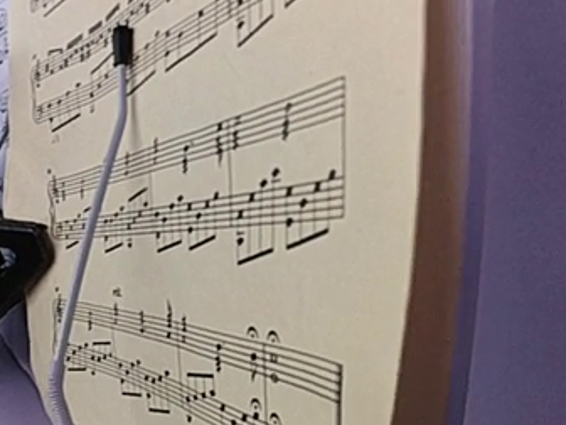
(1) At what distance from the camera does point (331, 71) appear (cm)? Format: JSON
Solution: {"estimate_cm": 9.6}
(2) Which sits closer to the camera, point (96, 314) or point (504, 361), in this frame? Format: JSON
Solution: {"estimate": "point (96, 314)"}
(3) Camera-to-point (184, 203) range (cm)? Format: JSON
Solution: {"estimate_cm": 13.4}
